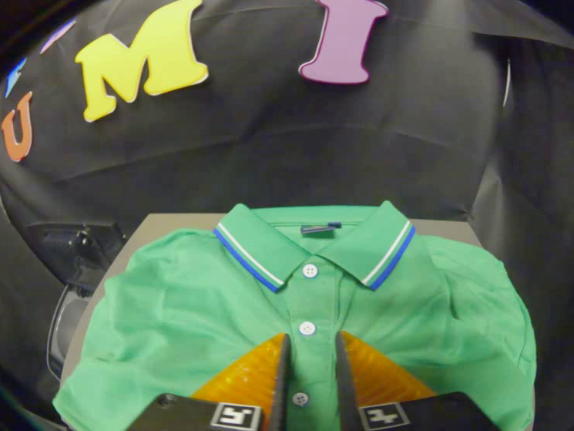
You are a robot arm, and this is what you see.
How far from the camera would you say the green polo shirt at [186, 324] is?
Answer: 5.0 inches
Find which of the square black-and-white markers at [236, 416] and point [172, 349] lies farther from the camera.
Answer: point [172, 349]
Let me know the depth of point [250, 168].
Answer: 24.7 inches
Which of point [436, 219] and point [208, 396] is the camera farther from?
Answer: point [436, 219]
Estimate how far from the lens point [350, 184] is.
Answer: 25.7 inches
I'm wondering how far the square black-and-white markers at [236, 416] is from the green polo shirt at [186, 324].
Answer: 3.5 inches
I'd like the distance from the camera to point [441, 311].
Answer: 4.7 inches
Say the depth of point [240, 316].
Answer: 5.4 inches
